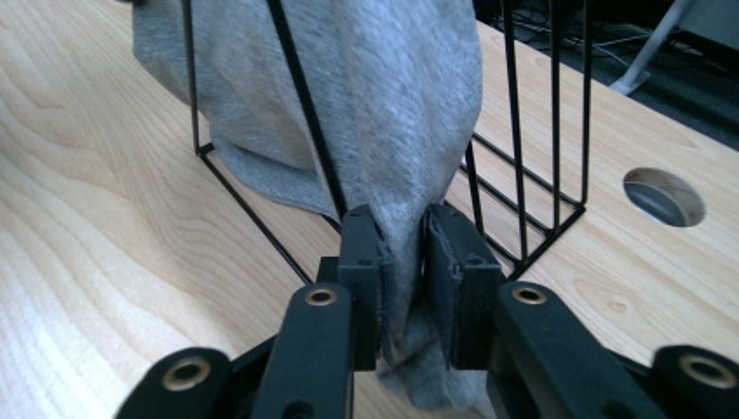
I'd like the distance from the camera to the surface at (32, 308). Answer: Approx. 7.2 inches.
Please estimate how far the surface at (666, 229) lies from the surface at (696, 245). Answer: Approx. 0.7 inches.
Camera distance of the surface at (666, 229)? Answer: Approx. 9.0 inches.
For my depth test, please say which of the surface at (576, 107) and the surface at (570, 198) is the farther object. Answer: The surface at (576, 107).
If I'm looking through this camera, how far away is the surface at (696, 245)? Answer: Approx. 8.8 inches.
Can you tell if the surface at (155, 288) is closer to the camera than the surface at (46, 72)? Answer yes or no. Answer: Yes.
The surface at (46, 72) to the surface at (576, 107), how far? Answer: Approx. 16.2 inches.
